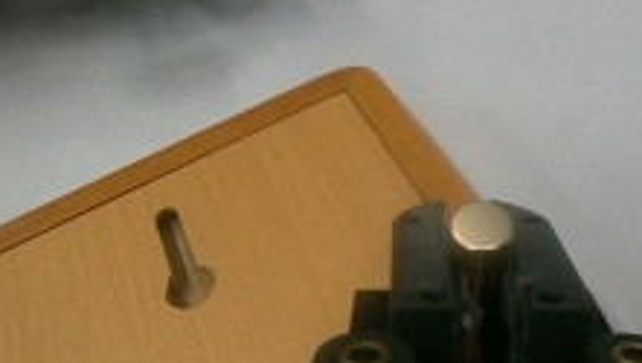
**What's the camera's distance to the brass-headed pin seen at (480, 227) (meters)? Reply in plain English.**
0.089 meters from the camera.

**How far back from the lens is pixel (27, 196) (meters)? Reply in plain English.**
Roughly 0.192 meters from the viewpoint.

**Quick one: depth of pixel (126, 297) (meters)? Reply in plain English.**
Looks like 0.155 meters.

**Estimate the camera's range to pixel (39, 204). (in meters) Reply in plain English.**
The depth is 0.188 meters.

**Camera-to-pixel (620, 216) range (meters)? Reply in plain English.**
Looks like 0.137 meters.

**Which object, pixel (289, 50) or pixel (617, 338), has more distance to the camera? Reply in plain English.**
Pixel (289, 50) sits farther back.

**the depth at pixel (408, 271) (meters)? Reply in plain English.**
The camera is 0.082 meters from pixel (408, 271).

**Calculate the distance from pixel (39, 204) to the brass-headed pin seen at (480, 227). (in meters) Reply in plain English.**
Best guess: 0.142 meters.

